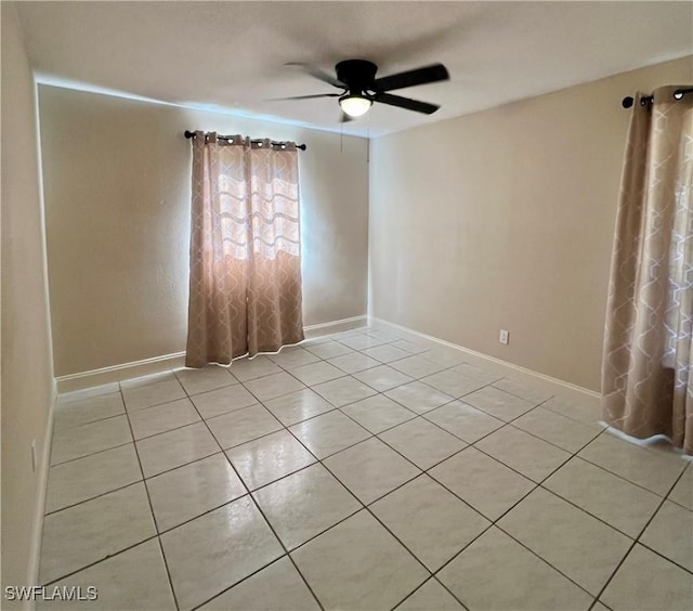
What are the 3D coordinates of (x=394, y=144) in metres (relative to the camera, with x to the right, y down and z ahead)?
(0.53, -1.77, 4.15)

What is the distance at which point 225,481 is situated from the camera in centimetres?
199

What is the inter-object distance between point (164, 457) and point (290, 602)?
119 centimetres

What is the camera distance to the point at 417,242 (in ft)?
13.3

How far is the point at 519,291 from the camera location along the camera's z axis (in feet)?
10.3

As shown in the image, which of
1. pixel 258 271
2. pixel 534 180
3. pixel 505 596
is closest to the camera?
pixel 505 596

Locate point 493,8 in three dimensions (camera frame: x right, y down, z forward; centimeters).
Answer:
(65, -132, 168)

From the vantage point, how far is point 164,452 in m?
2.23

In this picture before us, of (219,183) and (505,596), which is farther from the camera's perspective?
(219,183)

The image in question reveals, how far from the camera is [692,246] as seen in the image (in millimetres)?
2090

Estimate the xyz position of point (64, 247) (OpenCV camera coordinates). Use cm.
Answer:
(-212, -43, 284)

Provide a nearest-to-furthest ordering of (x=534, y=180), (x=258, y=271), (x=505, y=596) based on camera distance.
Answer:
1. (x=505, y=596)
2. (x=534, y=180)
3. (x=258, y=271)

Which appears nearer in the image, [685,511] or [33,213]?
[685,511]

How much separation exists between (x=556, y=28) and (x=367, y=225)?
2.90 m

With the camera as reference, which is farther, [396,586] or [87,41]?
[87,41]

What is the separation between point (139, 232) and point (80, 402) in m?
1.39

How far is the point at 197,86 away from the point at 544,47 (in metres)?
2.21

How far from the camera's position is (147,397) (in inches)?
115

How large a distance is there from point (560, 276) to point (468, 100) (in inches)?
61.0

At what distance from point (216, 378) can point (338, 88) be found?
2.44 m

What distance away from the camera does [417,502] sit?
1.85 meters

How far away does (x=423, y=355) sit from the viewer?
3816mm

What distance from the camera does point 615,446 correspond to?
231 cm
